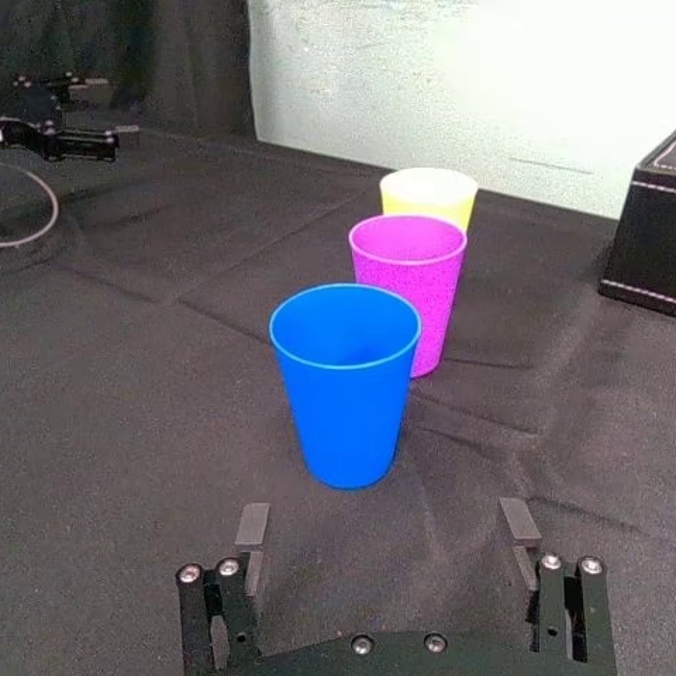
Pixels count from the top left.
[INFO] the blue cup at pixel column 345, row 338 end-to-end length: 9.3 centimeters
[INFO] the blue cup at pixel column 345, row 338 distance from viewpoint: 27.2 centimeters
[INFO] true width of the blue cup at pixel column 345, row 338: 5.3 centimeters
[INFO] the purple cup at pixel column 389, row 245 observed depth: 33.4 centimeters
